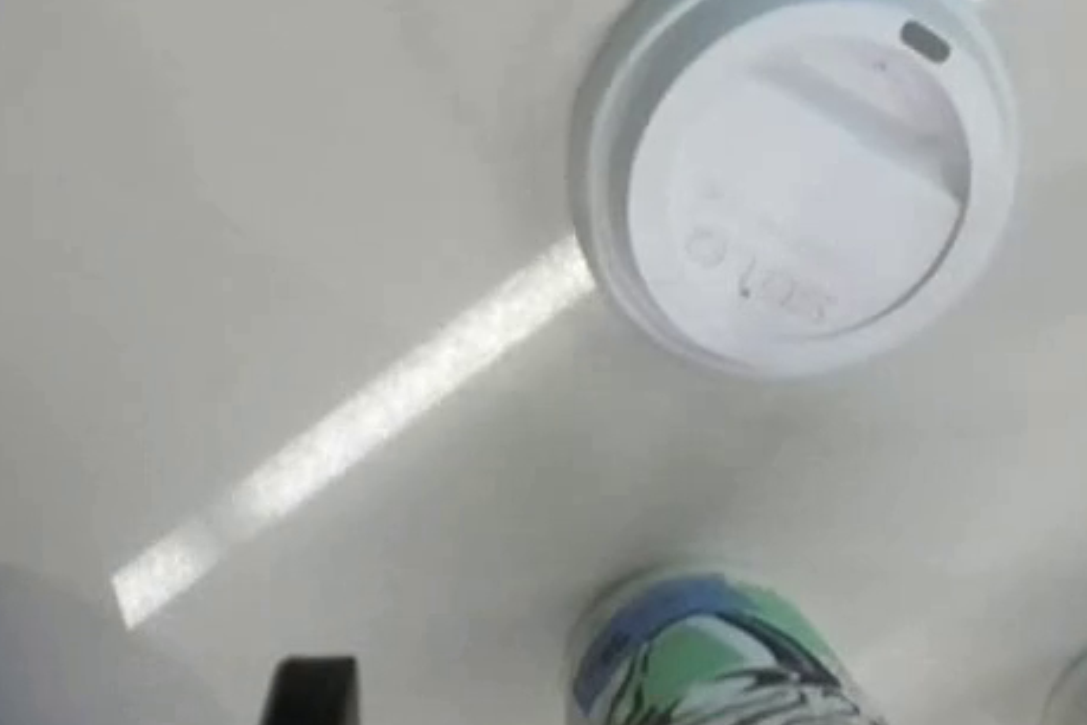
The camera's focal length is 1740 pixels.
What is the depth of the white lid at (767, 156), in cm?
34.0
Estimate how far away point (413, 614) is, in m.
0.398
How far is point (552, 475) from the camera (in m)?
0.385
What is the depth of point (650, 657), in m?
0.365
